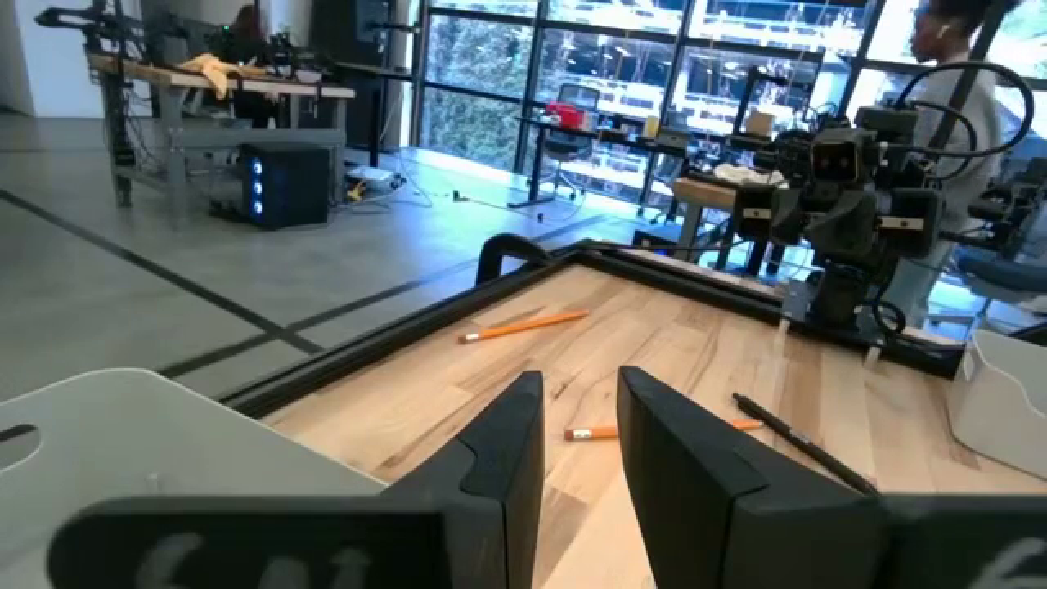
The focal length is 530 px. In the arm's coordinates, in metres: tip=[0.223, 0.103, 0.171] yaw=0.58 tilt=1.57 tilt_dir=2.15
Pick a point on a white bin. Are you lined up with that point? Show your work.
White bin: at (139, 439)
Going straight down, the gripper lands: below the picture
Offset right in the picture ≈ -0.188 m
Offset up in the picture ≈ 0.131 m
Picture right, in the arm's axes = (cos(yaw), sin(yaw)) = (cos(0.58), sin(0.58)) = (0.836, 0.548)
Picture up, in the arm's axes = (-sin(yaw), cos(yaw)) = (-0.548, 0.836)
Move = offset right · picture right + offset up · picture up = -0.188 · (0.836, 0.548) + 0.131 · (-0.548, 0.836) = (-0.229, 0.006) m
Target = tip + move = (0.223, 0.103) + (-0.229, 0.006) = (-0.006, 0.109) m
Length of the move = √((-0.229)² + 0.006²) = 0.229 m
Lined up (within 0.02 m)? 0.229 ≥ 0.02, so no
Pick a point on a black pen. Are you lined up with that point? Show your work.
Black pen: at (746, 403)
Going straight down, the gripper lands: below the picture
Offset right in the picture ≈ 0.220 m
Offset up in the picture ≈ 0.329 m
Picture right, in the arm's axes = (cos(yaw), sin(yaw)) = (cos(0.58), sin(0.58)) = (0.836, 0.548)
Picture up, in the arm's axes = (-sin(yaw), cos(yaw)) = (-0.548, 0.836)
Move = offset right · picture right + offset up · picture up = 0.220 · (0.836, 0.548) + 0.329 · (-0.548, 0.836) = (0.004, 0.396) m
Target = tip + move = (0.223, 0.103) + (0.004, 0.396) = (0.227, 0.499) m
Length of the move = √(0.004² + 0.396²) = 0.396 m
Lined up (within 0.02 m)? 0.396 ≥ 0.02, so no
